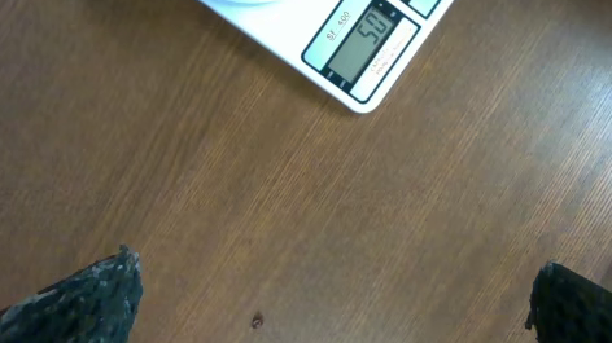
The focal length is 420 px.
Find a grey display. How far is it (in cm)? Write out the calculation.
Pixel: (375, 27)
Endpoints: (340, 74), (383, 14)
Size in pixels = √((383 − 340)² + (74 − 14)²) = 74 px
True size ≈ 5.1 cm
Depth = focal length × true size / size in pixels = 420 × 5.1 / 74 = 28.9 cm
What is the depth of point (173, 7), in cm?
31.3
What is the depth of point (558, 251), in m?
0.299
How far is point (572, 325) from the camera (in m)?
0.084
